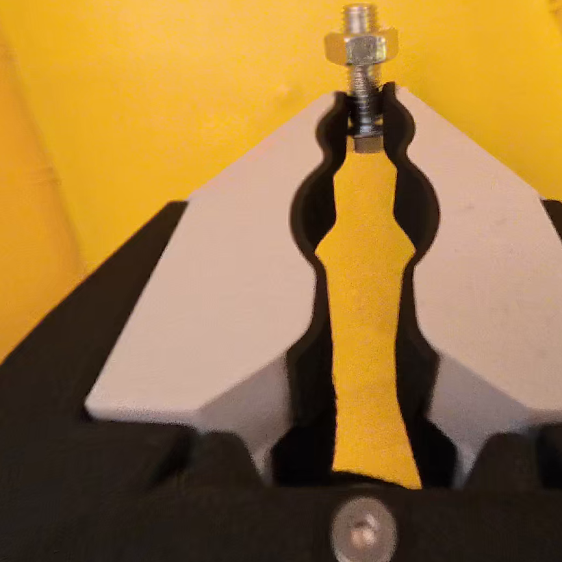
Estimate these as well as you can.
depth at pixel (542, 189) = 6.7 inches
estimated 3D distance, pixel (363, 357) to pixel (542, 189) = 3.4 inches
camera-to-pixel (131, 463) distance = 2.7 inches
pixel (294, 133) distance from viewpoint = 4.3 inches
